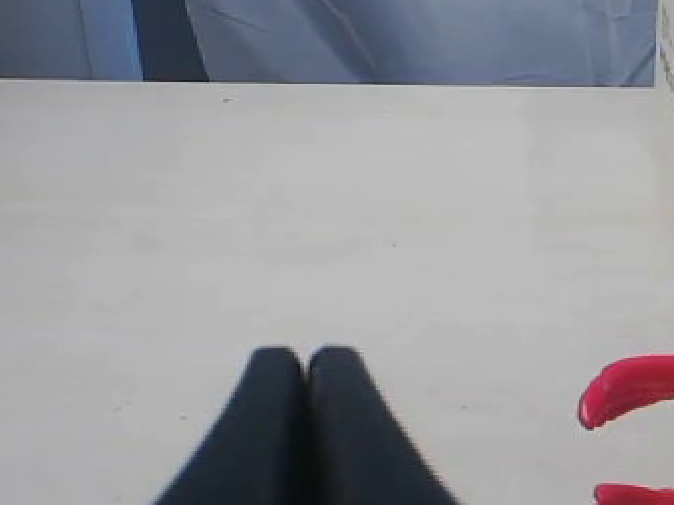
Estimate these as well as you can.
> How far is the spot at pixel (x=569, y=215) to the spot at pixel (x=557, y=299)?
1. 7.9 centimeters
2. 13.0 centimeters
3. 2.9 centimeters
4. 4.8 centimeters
1
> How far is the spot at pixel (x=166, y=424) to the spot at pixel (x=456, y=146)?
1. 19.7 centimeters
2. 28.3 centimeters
2
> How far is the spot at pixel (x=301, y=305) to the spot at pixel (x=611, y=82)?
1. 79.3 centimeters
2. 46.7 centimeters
2
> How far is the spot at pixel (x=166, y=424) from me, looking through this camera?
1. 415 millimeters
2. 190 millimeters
1
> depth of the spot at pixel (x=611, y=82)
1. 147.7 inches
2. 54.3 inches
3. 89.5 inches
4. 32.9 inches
4
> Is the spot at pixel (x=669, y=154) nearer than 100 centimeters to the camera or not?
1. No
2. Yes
2
